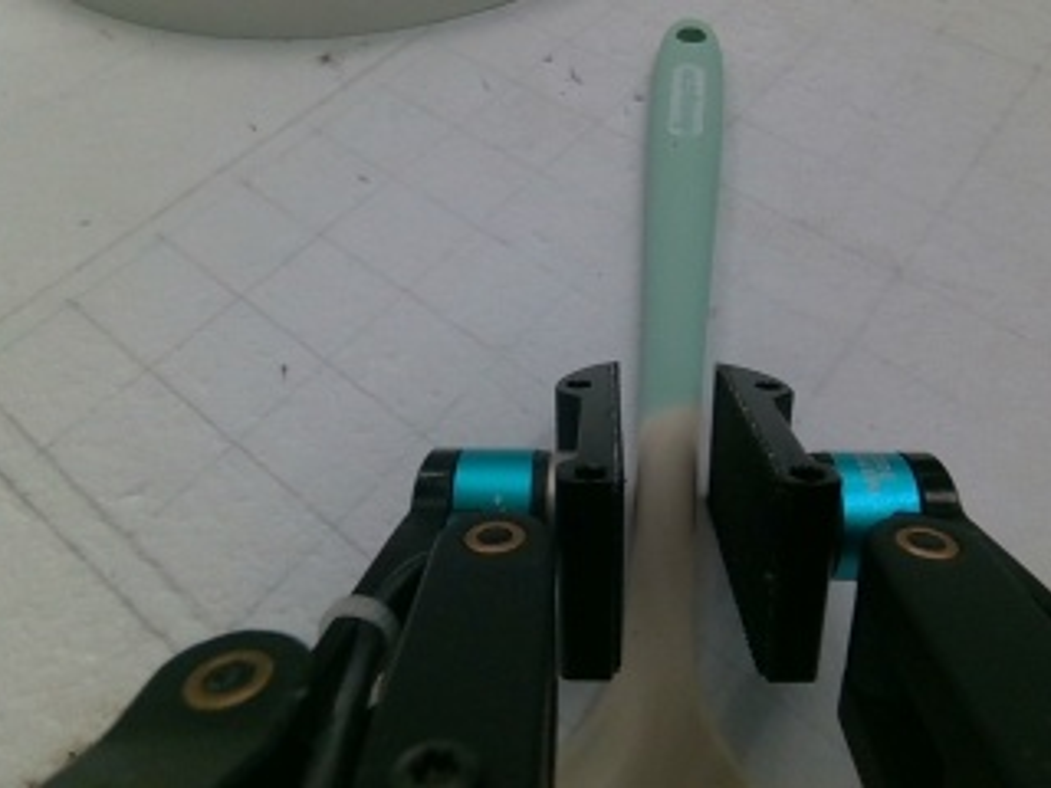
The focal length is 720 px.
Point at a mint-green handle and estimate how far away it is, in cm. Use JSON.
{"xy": [681, 132], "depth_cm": 14.9}
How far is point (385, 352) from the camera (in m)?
0.12
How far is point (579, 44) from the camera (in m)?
0.17
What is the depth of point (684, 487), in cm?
9.6
